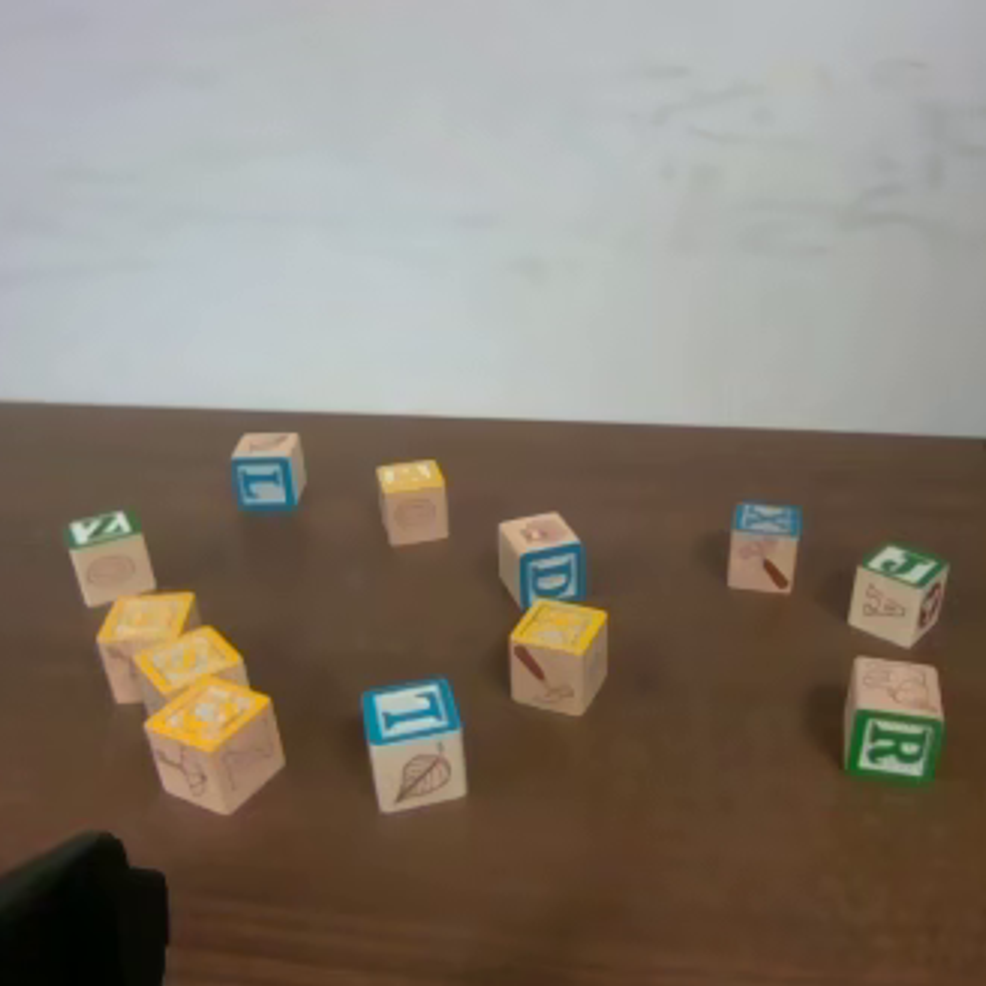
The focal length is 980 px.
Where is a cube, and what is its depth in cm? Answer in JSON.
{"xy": [413, 719], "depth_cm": 32.7}
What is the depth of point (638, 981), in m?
0.28
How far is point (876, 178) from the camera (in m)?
0.55
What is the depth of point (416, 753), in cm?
32.5
